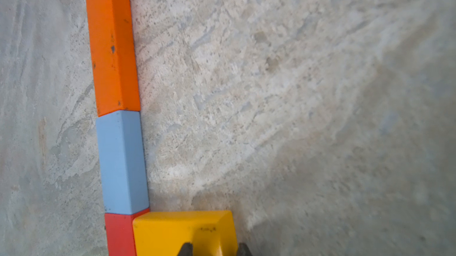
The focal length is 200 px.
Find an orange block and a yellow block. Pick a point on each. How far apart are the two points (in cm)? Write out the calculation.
Orange block: at (117, 92), depth ≈ 12.2 cm
Yellow block: at (162, 230), depth ≈ 10.7 cm
Gap in the image plane ≈ 7.9 cm
Depth gap = 12.2 − 10.7 = 1.5 cm
Straight-line distance = √(gap in the image plane² + depth gap²) = √(7.9² + 1.5²) = 8.0 cm
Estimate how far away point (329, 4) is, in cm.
7.8
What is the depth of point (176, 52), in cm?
11.7
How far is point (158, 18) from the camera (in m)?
0.123
